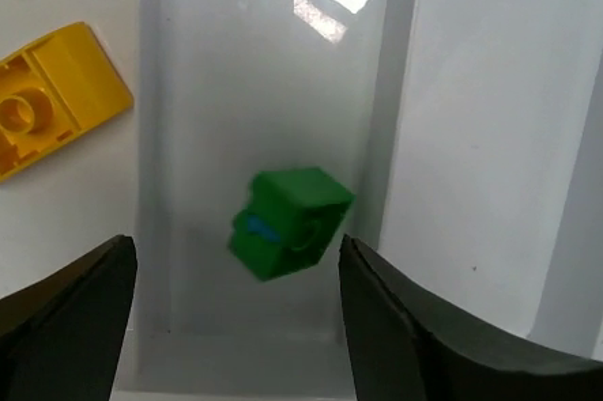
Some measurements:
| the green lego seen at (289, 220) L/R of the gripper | right |
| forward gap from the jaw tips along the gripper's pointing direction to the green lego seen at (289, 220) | 1.3 centimetres |
